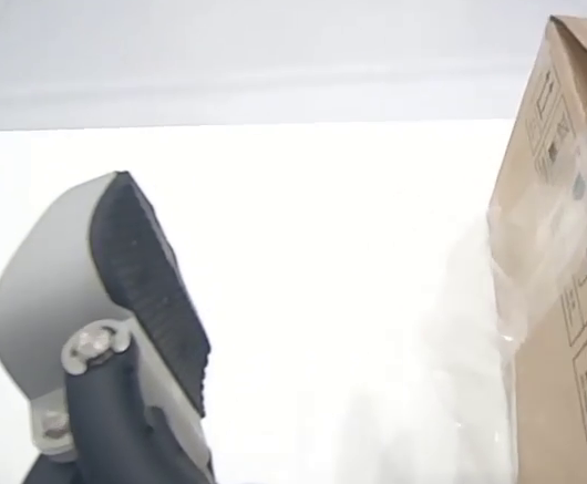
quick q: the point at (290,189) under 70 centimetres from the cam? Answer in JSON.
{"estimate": true}
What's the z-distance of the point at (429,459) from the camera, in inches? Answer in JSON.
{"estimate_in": 11.1}
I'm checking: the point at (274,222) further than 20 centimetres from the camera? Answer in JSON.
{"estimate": true}
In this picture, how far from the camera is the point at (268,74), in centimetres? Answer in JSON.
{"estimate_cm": 156.2}
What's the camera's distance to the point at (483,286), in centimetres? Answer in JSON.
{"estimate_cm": 34.3}
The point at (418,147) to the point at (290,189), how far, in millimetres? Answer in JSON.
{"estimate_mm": 114}
